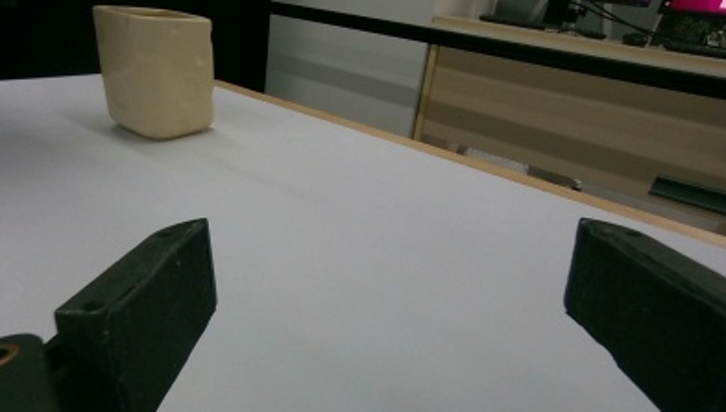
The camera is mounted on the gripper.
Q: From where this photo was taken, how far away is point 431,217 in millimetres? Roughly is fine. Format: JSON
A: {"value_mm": 323}
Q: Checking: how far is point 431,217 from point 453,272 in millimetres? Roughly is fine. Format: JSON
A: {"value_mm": 73}
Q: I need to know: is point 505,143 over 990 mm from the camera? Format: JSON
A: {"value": true}
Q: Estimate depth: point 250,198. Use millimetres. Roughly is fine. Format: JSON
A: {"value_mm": 308}
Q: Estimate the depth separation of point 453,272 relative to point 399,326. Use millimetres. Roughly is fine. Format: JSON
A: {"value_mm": 50}
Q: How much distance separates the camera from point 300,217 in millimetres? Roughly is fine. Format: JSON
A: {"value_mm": 294}
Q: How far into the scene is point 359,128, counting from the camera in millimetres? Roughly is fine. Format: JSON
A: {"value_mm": 580}
